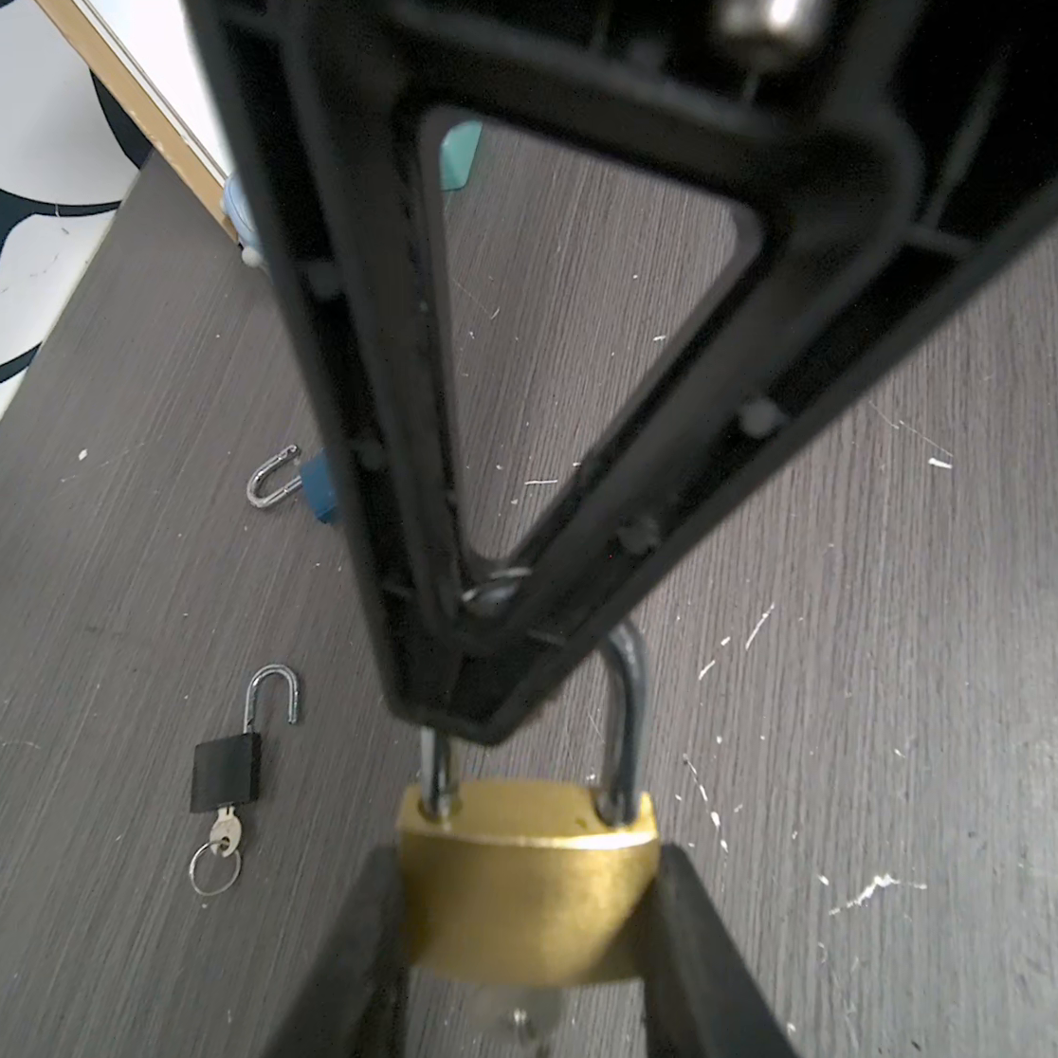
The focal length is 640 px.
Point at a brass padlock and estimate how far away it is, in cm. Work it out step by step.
Location: (526, 861)
Edge pixels: (397, 819), (649, 799)
Size in pixels = sqrt((649 - 397)^2 + (819 - 799)^2) = 253 px
Real size ≈ 3.5 cm
Distance from the camera = focal length * real size / size in pixels = 640 * 3.5 / 253 = 8.9 cm
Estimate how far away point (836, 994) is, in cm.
21.0
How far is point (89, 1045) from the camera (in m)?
0.278
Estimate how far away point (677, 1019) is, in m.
0.072
